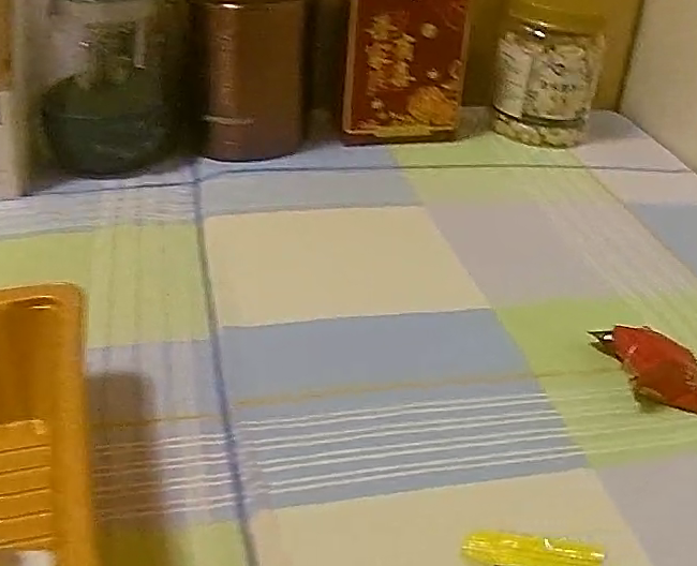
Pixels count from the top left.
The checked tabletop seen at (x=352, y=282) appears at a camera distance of fifty-three centimetres.
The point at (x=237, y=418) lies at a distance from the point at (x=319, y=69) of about forty-two centimetres.
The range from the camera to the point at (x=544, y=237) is fifty-nine centimetres.
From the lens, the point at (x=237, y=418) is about forty-one centimetres away.
